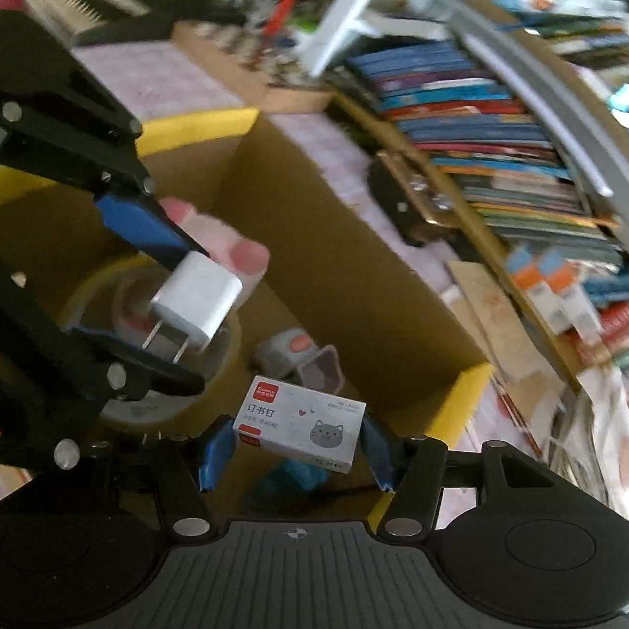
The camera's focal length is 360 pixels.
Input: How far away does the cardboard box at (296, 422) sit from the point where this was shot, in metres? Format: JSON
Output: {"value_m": 0.139}
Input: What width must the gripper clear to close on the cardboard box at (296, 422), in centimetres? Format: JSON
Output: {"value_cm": 2.9}
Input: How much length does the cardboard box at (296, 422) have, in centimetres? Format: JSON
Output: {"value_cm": 4.8}
